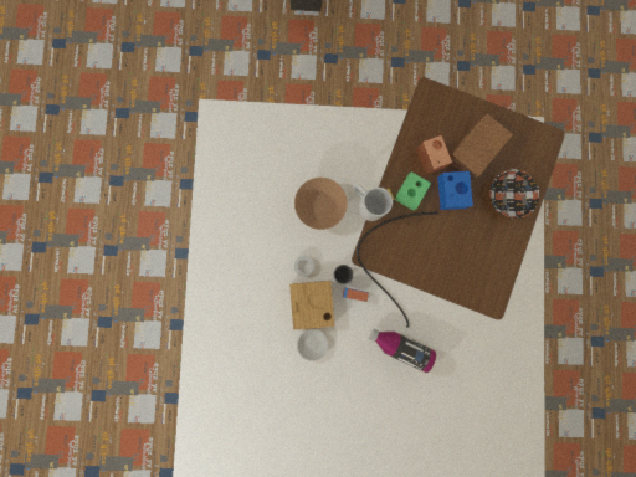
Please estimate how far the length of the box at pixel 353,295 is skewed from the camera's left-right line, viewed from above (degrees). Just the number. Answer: 11
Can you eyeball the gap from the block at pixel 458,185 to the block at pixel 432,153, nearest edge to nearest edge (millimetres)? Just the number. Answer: 15
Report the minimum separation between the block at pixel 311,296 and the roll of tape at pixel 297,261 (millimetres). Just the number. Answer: 16
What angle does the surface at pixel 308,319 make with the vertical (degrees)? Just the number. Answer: 90
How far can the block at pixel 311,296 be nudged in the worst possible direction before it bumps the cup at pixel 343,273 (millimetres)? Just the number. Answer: 10
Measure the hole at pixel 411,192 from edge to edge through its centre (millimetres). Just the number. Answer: 23
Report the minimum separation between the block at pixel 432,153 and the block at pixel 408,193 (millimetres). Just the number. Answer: 23
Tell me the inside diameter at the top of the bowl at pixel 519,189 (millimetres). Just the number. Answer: 121
